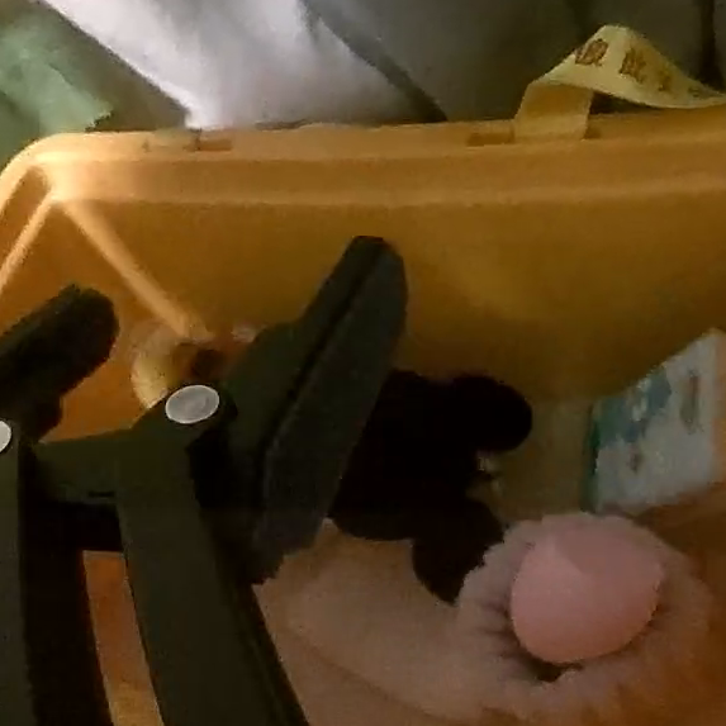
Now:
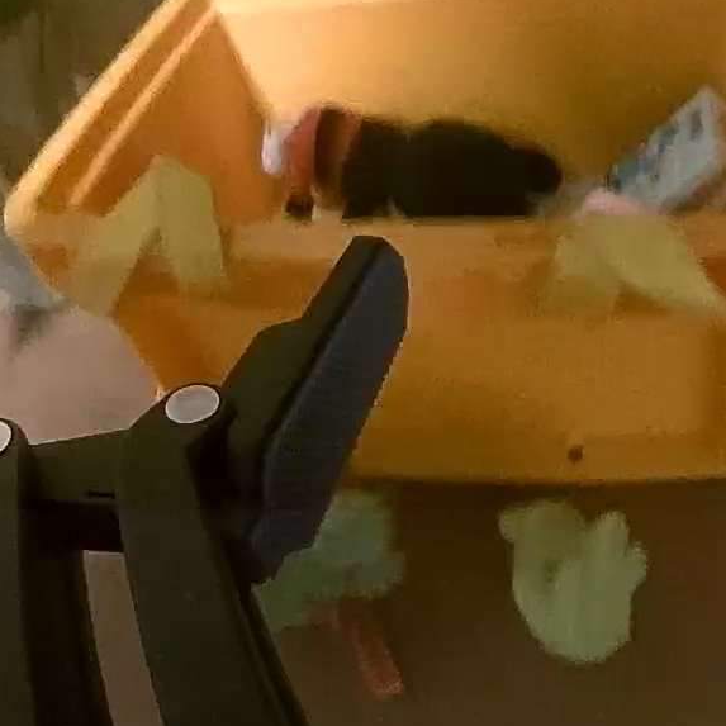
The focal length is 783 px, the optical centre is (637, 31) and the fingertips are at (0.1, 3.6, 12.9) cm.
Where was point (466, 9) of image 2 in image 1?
[374, 220]
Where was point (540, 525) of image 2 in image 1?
out of view
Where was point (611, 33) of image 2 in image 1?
[576, 257]
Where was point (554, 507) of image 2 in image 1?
out of view
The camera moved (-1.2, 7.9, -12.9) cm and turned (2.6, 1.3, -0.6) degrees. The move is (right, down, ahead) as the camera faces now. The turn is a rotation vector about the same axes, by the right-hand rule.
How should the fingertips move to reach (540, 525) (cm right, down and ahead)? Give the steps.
In image 1: out of view, so can't triangulate
Depth ≈ 22.0 cm
Right of the camera ≈ -3.2 cm
Down from the camera ≈ 16.3 cm
Offset = (right, down, depth) − fingertips = (-3.2, 16.3, 22.0) − (0.1, 3.6, 12.9) = (-3.3, 12.7, 9.1) cm
Between the fingers? no
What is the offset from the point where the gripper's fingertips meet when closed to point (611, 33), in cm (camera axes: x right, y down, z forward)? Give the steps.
In image 1: (576, 257)
Lens distortion: small
Corrected for the turn = (576, 257) rotated by (-2.6, -1.3, 0.6) degrees = (554, 296)
Disparity in y = 296 − 33 = 263 px
Pixels from centre = 296 − 31 = 265 px
Depth = (focal length × move down − pixels from centre × move ahead) ÷ disparity = (783 × 7.9 − 265 × (-12.9)) ÷ 263 = (6185.7 − (-3418.5)) ÷ 263 = 9604.2 ÷ 263 = 36.5 cm
Right of the camera = (x − centre x) × depth ÷ focal length = (611 − 637) × 36.5 ÷ 783 = -1.2 cm
Down from the camera = (y − centre y) × depth ÷ focal length = (33 − 31) × 36.5 ÷ 783 = 0.1 cm
Offset = (right, down, depth) − fingertips = (-1.2, 0.1, 36.5) − (0.1, 3.6, 12.9) = (-1.3, -3.5, 23.6) cm
Between the fingers? no
